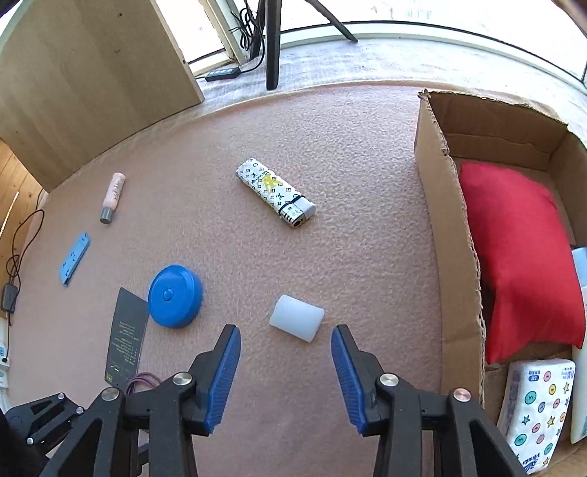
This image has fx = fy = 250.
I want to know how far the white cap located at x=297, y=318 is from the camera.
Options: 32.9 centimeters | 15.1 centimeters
15.1 centimeters

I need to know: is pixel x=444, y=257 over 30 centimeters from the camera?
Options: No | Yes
No

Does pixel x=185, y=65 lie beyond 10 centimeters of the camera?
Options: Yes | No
Yes

